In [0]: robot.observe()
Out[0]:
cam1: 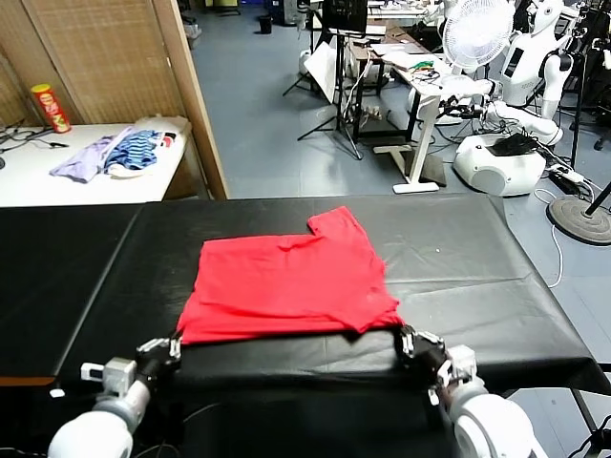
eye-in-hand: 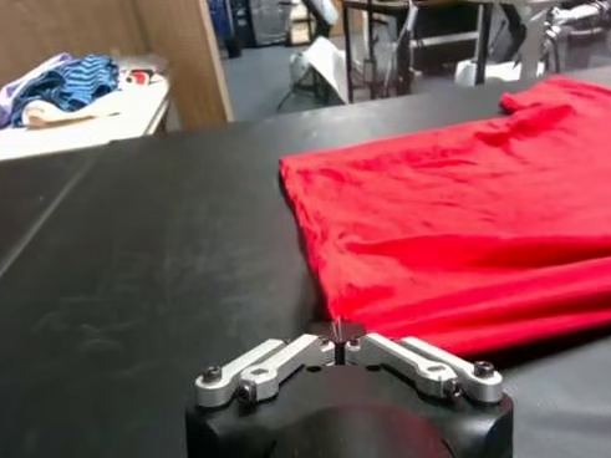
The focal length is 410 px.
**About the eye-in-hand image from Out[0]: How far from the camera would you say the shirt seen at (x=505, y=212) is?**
32.8 centimeters.

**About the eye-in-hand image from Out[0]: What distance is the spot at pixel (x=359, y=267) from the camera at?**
28.0 centimeters.

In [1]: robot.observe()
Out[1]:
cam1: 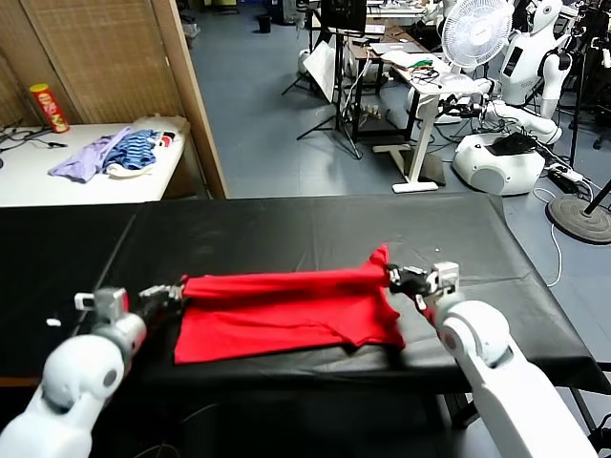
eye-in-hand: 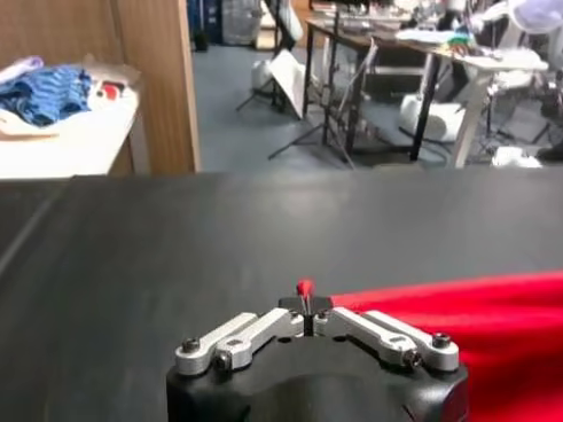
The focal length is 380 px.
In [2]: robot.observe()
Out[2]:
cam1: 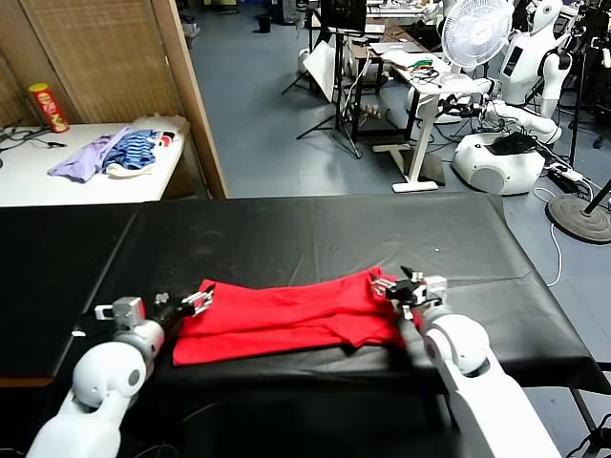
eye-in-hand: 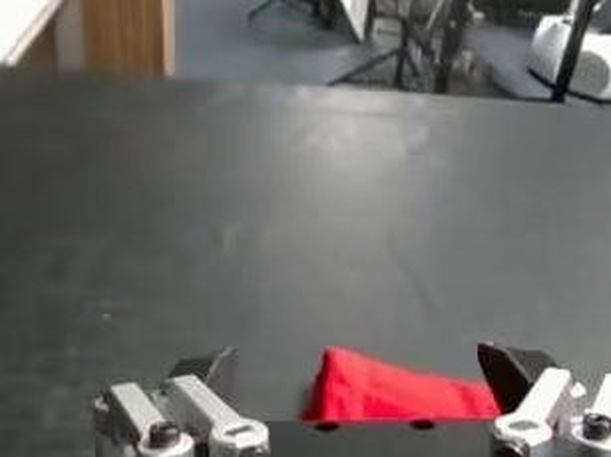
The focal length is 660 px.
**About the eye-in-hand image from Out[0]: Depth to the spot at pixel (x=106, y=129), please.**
69.6 centimeters.

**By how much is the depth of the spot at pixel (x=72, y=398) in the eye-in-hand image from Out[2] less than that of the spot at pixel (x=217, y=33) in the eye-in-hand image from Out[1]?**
578.3 centimeters.

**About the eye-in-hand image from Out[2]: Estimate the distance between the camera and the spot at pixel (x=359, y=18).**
318.3 centimeters.

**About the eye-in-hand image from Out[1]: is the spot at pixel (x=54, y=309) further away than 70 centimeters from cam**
Nope.

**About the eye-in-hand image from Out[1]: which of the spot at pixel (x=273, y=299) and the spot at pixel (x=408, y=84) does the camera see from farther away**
The spot at pixel (x=408, y=84).

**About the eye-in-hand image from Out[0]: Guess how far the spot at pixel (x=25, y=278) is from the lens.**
34.3 centimeters.

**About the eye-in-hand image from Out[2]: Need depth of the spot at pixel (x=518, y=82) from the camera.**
295.1 centimeters.

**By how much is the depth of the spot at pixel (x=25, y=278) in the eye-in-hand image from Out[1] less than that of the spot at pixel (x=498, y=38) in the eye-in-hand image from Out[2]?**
307.9 centimeters.

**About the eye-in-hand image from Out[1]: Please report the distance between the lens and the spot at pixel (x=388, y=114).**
344.3 centimeters.

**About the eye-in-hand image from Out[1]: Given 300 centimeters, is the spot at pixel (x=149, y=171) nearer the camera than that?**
Yep.

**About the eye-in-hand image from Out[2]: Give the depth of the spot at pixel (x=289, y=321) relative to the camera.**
33.0 centimeters.

